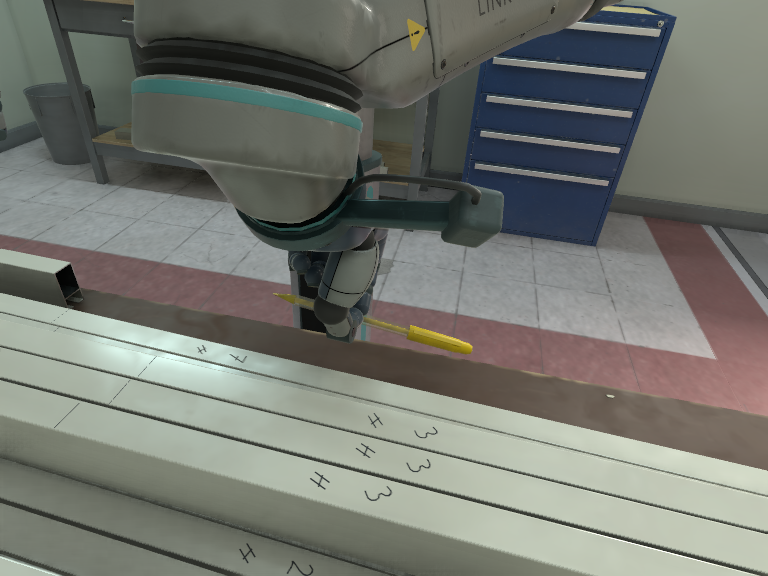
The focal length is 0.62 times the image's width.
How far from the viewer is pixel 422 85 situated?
20.6cm

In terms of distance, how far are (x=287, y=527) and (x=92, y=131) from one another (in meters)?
2.759

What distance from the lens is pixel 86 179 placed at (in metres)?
2.606

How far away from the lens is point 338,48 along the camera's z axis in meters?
0.150

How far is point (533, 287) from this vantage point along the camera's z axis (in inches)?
78.82

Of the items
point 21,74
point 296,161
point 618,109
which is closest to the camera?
point 296,161

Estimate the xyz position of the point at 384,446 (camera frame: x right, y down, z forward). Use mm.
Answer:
(0, 77, 236)

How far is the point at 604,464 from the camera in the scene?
9.25 inches

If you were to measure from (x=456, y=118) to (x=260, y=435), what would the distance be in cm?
257.3

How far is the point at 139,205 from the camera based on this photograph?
2.394 metres

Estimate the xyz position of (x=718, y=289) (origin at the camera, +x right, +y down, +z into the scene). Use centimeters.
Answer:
(143.4, 0.6, 207.4)

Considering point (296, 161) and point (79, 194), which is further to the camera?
point (79, 194)

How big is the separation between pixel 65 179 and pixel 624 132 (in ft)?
9.084

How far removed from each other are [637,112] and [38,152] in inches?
126.64

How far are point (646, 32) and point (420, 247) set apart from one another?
118.5 cm

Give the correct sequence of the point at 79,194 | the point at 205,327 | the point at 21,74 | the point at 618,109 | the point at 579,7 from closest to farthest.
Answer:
the point at 579,7 < the point at 205,327 < the point at 618,109 < the point at 79,194 < the point at 21,74

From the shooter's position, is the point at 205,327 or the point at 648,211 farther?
the point at 648,211

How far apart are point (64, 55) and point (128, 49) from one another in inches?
23.94

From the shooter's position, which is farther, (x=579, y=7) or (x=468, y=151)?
(x=468, y=151)

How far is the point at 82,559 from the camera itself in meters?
0.223

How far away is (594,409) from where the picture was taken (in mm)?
370

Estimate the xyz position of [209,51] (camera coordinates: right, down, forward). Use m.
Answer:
(-0.050, -0.068, 0.138)

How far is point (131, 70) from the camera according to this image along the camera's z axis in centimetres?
280.6
